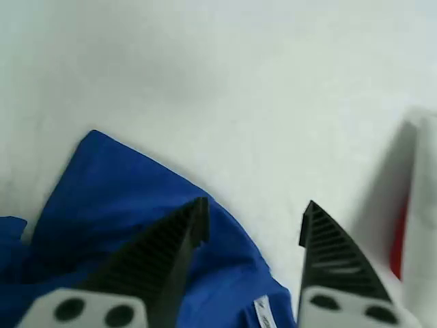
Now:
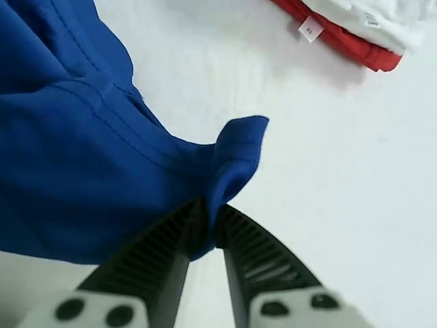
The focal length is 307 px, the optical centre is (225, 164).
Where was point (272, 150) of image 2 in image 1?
out of view
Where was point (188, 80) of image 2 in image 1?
out of view
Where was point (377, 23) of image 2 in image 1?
out of view
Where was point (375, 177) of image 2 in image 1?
out of view
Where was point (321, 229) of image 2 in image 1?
out of view
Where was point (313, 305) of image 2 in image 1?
on the gripper
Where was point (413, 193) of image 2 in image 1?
out of view
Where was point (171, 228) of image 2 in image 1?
on the gripper
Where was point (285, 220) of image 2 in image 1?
out of view
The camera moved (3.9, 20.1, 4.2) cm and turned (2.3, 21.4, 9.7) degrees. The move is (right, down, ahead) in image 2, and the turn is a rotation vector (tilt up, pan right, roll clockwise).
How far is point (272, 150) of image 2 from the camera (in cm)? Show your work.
Same point in image 1: out of view, so can't triangulate
Estimated depth ≈ 21.9 cm
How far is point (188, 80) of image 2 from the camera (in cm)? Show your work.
Same point in image 1: out of view, so can't triangulate
Estimated depth ≈ 19.8 cm
